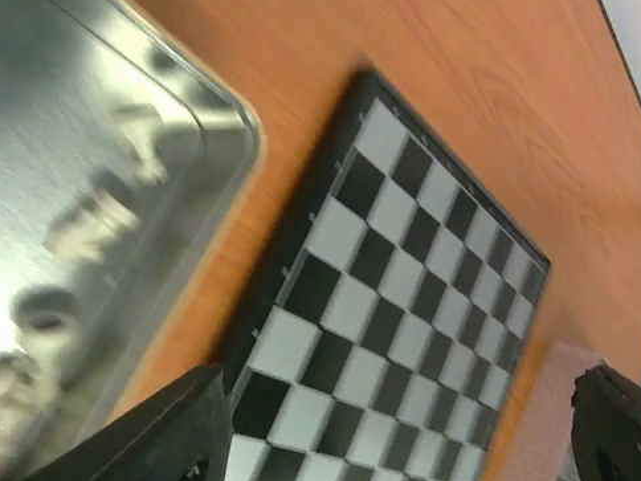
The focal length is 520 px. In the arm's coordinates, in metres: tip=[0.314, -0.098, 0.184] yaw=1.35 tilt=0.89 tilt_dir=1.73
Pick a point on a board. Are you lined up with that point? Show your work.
Board: at (383, 316)
Where the gripper would land if it went straight down: (88, 262)
Gap right in the image ~ 0.156 m
Gap up in the image ~ -0.060 m
Image right, in the arm's axes = (cos(yaw), sin(yaw)) = (cos(1.35), sin(1.35)) = (0.219, 0.976)
Image up, in the arm's axes = (-sin(yaw), cos(yaw)) = (-0.976, 0.219)
Move = gap right * image right + gap up * image up = 0.156 * (0.219, 0.976) + (-0.060) * (-0.976, 0.219) = (0.093, 0.139) m
New position = tip + move = (0.314, -0.098) + (0.093, 0.139) = (0.407, 0.041) m
Length of the move = sqrt(0.093**2 + 0.139**2) = 0.167 m
Lined up (within 0.02 m)? 0.167 >= 0.02, so no
